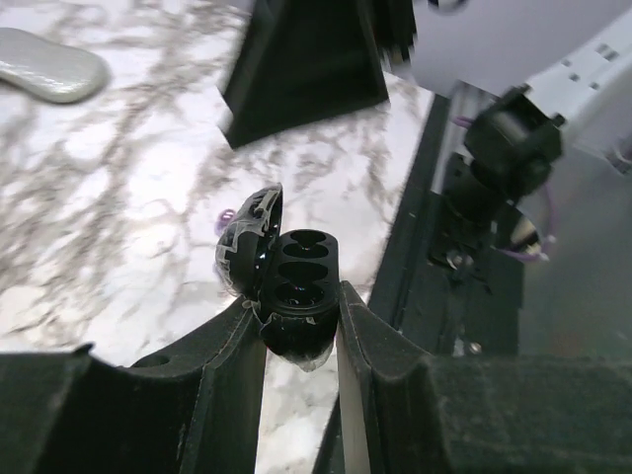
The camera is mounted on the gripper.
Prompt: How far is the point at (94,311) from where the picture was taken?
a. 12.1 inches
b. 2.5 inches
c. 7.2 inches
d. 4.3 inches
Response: a

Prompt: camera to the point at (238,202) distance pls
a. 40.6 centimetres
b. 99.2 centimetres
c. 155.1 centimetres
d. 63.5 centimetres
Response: a

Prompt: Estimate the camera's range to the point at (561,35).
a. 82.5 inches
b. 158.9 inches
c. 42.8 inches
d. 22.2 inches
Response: d

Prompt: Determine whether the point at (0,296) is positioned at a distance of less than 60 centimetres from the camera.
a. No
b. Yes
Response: b

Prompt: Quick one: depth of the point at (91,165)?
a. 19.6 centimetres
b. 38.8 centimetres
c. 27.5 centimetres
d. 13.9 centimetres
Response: b

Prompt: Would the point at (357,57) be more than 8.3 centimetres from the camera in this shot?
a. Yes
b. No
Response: a

